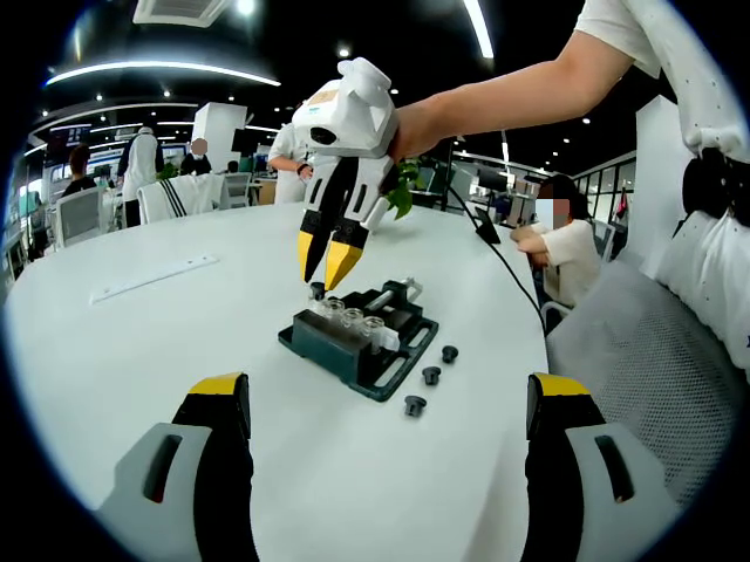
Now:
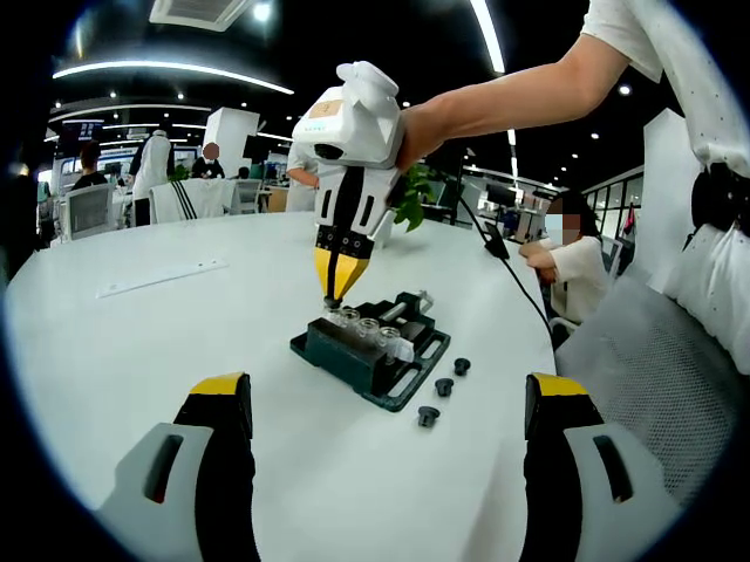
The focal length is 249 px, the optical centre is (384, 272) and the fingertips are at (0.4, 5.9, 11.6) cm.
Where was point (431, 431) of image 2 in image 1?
[418, 420]
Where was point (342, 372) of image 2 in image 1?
[329, 363]
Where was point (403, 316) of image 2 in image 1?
[390, 305]
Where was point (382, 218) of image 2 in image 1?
[374, 206]
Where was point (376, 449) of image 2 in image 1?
[364, 439]
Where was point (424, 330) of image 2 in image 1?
[411, 318]
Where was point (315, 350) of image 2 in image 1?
[302, 342]
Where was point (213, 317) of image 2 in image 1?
[204, 315]
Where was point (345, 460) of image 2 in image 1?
[334, 451]
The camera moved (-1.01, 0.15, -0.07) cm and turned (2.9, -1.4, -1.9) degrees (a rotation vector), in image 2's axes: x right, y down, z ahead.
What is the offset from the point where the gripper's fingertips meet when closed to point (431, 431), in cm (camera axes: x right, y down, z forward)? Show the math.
Match in image 1: (418, 420)
Lens distortion: too large to triangulate
Depth ≈ 17.4 cm
Right of the camera ≈ 3.9 cm
Down from the camera ≈ 13.2 cm
From the fingertips = (right, down, depth) − fingertips = (3.9, 13.2, 17.4) − (0.4, 5.9, 11.6) = (3.5, 7.3, 5.8) cm
Would the fingertips close on that exact spot? no
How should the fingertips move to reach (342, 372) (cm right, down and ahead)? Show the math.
Match in image 1: (329, 363)
Lens distortion: too large to triangulate
Depth ≈ 21.1 cm
Right of the camera ≈ -3.8 cm
Down from the camera ≈ 9.1 cm
From the fingertips = (right, down, depth) − fingertips = (-3.8, 9.1, 21.1) − (0.4, 5.9, 11.6) = (-4.2, 3.2, 9.5) cm
Would the fingertips close on that exact spot? no
